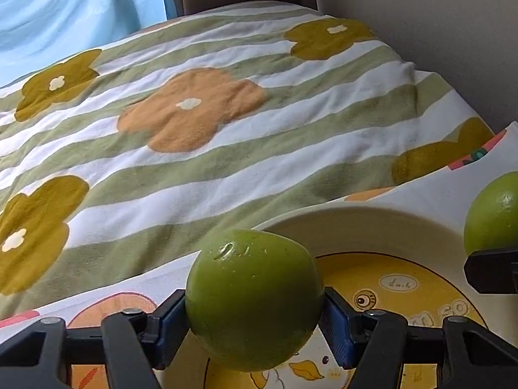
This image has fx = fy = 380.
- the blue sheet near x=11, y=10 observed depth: 985 millimeters
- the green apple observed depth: 120 millimeters
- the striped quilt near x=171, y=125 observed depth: 663 millimeters
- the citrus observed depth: 125 millimeters
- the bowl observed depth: 217 millimeters
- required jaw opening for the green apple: 49 millimeters
